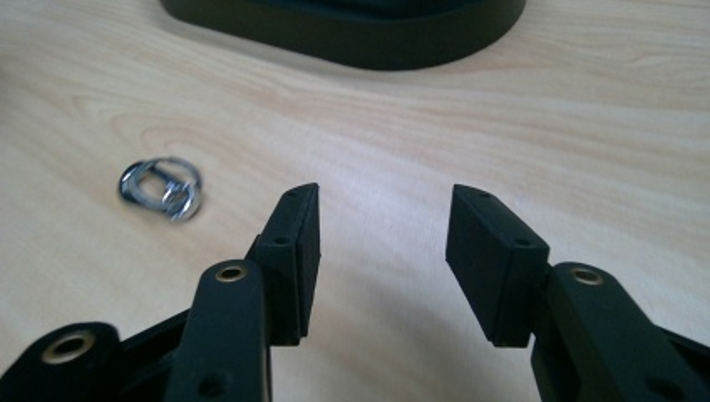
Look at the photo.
Query: What distance separates point (111, 304) from point (161, 64)? In m, please. Digits only.
Result: 0.167
Query: Distance of point (461, 30) from the lens? In m, please. Digits only.
Result: 0.186
Query: What's the camera depth reading for point (111, 304)? In m, please. Digits only.
Result: 0.152
